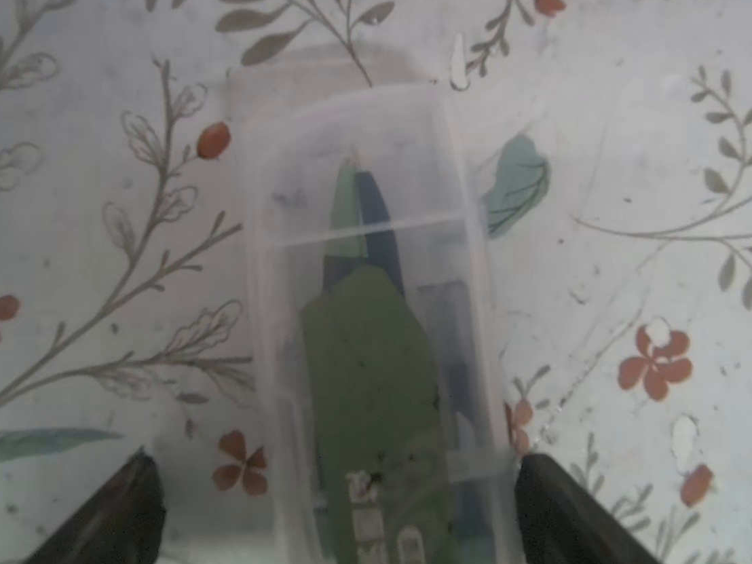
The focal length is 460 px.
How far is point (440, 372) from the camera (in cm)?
9.5
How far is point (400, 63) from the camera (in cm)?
9.5
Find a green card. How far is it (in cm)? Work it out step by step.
Location: (376, 399)
Endpoints: (321, 461), (444, 445)
Span in pixels = sqrt((444 - 321)^2 + (461 - 445)^2) = 124 px
True span: about 2.2 cm
Depth = focal length * true span / span in pixels = 460 * 2.2 / 124 = 8.2 cm
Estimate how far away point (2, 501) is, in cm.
9.4
